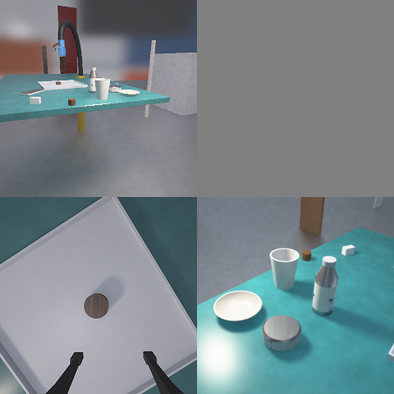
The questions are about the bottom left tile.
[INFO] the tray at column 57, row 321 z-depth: 25.5 centimetres.
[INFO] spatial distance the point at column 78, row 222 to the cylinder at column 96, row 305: 13.9 centimetres.
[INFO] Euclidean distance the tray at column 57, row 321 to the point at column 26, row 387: 12.1 centimetres.
